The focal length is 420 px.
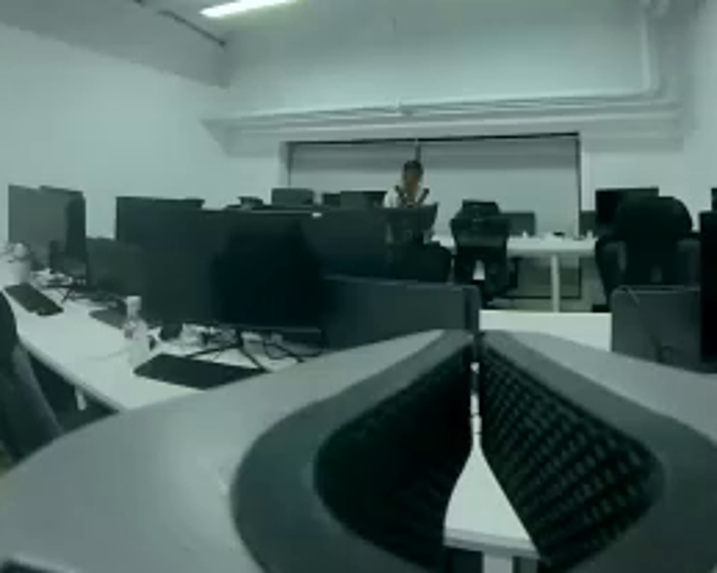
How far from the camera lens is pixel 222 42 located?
5.07 m

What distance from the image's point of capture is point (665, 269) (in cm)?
154.5

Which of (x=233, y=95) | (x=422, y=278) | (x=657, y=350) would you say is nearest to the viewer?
(x=657, y=350)

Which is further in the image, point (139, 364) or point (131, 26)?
point (131, 26)

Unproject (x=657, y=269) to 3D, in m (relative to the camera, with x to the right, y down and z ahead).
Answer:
(1.268, 0.016, 1.564)

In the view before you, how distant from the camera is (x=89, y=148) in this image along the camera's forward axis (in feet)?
12.73

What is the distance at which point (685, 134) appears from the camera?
284.8cm

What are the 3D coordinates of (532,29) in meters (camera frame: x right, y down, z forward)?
(1.637, -2.415, 3.227)

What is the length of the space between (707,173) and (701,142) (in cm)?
27.0

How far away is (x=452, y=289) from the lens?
1.22 metres

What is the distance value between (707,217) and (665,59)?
3311mm

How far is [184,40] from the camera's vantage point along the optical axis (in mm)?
4535

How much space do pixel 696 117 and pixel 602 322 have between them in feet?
8.24

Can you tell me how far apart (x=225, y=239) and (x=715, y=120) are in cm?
318.4

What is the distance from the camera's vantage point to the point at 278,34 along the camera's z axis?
15.251ft

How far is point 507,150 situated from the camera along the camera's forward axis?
3.90 metres

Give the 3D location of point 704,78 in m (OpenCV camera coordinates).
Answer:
(2.628, -1.400, 2.197)

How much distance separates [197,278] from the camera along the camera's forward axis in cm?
140.0

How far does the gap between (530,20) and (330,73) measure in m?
2.36

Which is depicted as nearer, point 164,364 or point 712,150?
point 164,364

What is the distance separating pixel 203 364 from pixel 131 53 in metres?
4.25

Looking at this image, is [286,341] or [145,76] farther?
[145,76]

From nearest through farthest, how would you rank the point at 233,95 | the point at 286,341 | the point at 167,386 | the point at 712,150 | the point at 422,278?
the point at 167,386
the point at 286,341
the point at 422,278
the point at 712,150
the point at 233,95
